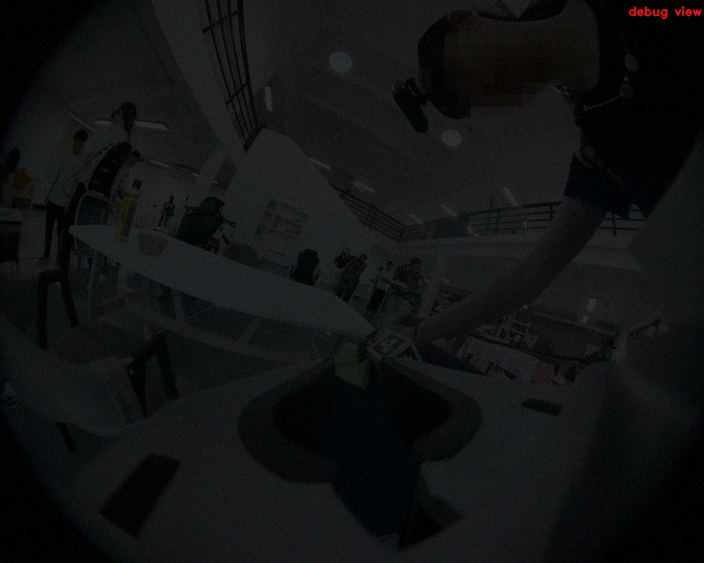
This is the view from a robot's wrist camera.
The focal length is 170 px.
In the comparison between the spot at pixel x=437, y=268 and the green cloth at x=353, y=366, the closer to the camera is the green cloth at x=353, y=366.
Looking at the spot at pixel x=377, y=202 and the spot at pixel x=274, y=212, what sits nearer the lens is the spot at pixel x=274, y=212.
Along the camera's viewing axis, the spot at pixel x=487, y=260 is 10ft out.
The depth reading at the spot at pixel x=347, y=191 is 16ft.
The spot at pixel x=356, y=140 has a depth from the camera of 15ft.
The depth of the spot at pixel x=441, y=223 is 14ft.
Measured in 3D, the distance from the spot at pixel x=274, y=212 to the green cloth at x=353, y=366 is 12ft.
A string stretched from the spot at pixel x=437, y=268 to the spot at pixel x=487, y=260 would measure 4ft.
